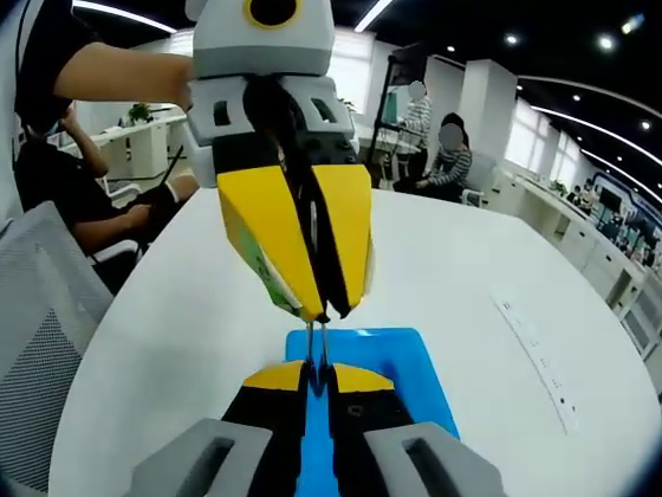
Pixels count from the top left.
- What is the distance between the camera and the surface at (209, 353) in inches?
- About 8.4 inches
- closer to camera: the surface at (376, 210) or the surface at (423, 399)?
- The surface at (423, 399)
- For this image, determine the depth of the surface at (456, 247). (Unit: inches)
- About 19.4 inches
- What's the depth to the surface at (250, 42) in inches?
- About 3.5 inches
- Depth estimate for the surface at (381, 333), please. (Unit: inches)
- About 8.4 inches
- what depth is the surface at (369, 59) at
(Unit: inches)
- About 132.0 inches
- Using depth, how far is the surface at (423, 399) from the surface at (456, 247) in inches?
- About 15.5 inches
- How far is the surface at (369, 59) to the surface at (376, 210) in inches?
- About 166.2 inches
